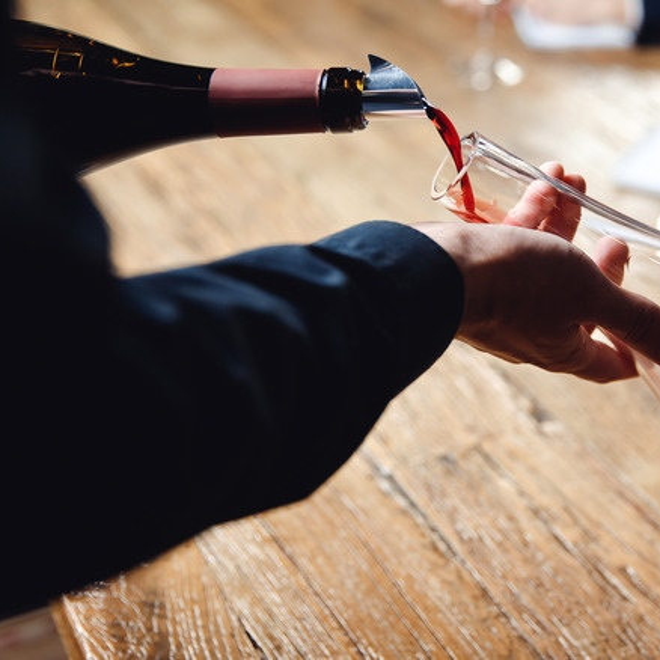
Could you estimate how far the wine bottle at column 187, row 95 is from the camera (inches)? 24.0 in.
